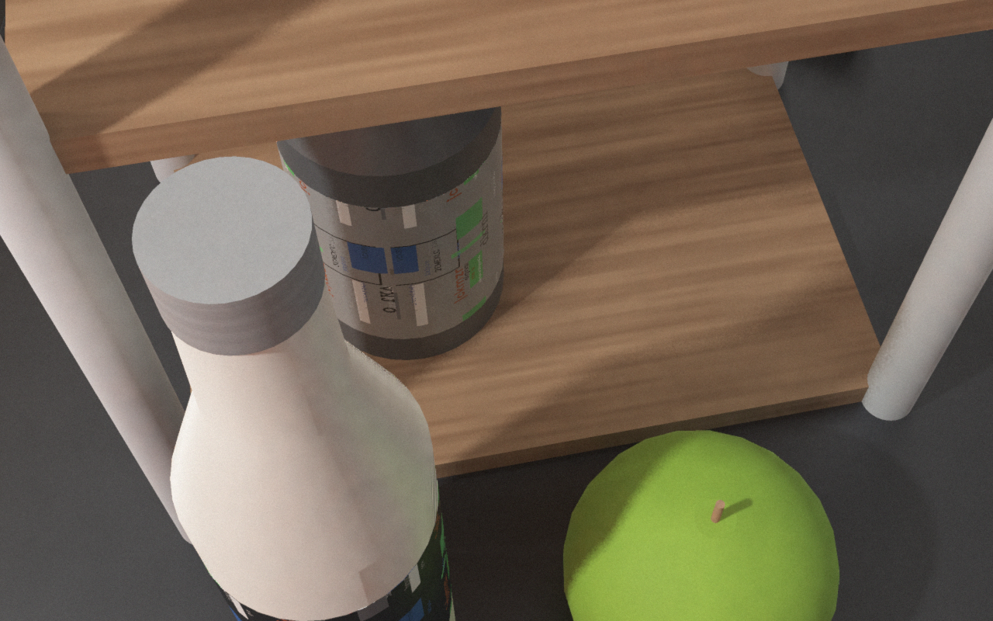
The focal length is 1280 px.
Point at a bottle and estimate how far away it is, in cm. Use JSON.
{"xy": [286, 413], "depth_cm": 24.1}
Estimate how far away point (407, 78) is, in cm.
27.1
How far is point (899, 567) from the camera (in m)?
0.422
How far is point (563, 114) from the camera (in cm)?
51.0
